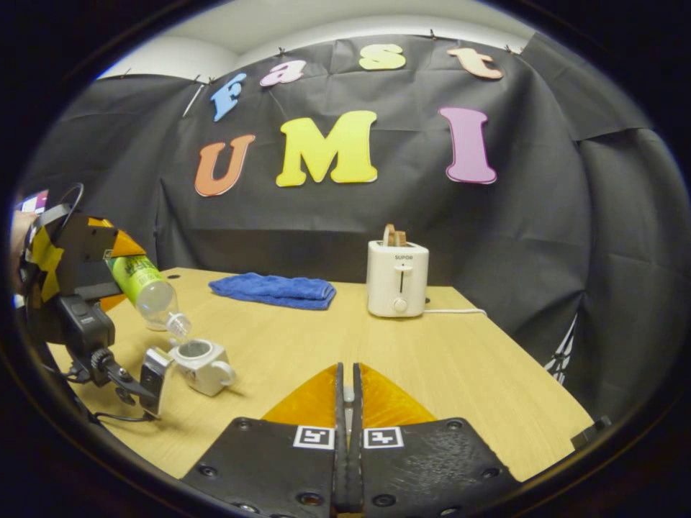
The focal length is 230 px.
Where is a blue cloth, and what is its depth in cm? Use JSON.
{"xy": [303, 293], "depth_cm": 55.6}
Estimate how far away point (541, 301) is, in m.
0.544
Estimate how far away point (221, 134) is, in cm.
75.0
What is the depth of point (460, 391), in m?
0.220
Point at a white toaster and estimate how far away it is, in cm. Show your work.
Pixel: (396, 265)
Edges: (366, 277), (426, 280)
Apparent span = √((426 - 366)² + (280 - 277)²) = 60 px
True span ≈ 12.8 cm
Depth = focal length × true span / apparent span = 230 × 12.8 / 60 = 49.1 cm
